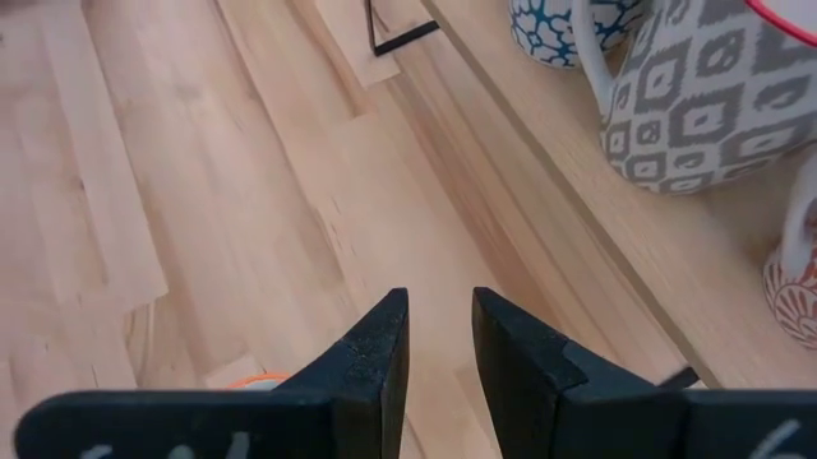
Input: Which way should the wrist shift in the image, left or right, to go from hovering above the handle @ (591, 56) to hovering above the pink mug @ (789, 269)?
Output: right
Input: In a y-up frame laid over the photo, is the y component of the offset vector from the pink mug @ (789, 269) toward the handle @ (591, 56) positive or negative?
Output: positive
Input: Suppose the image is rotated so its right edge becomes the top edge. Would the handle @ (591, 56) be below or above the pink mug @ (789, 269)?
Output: below
